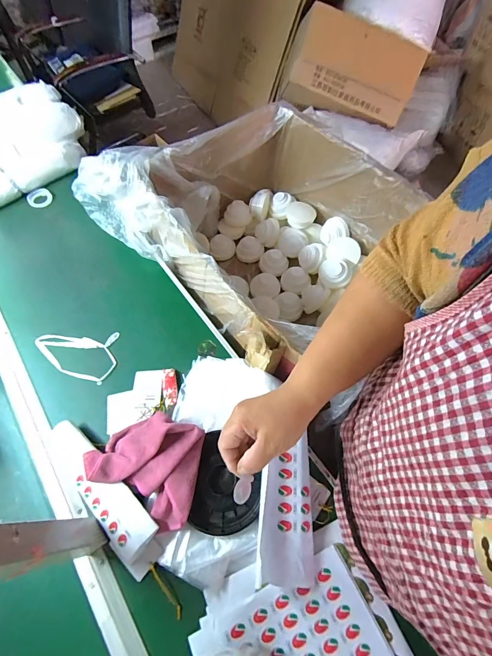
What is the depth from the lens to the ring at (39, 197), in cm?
84.7
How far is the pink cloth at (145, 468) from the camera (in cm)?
50.5
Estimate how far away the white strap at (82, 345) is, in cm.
62.6
